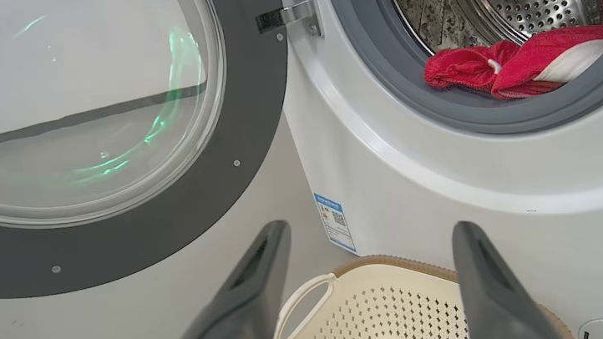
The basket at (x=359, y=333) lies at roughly 0.53 m from the camera.
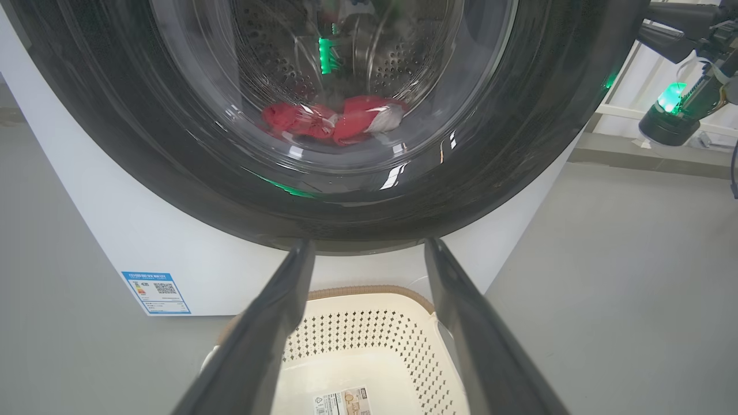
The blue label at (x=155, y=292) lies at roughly 0.40 m from the camera.
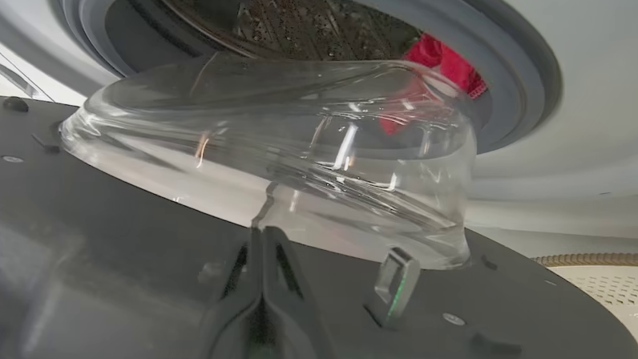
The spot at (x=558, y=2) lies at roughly 0.14 m from the camera.
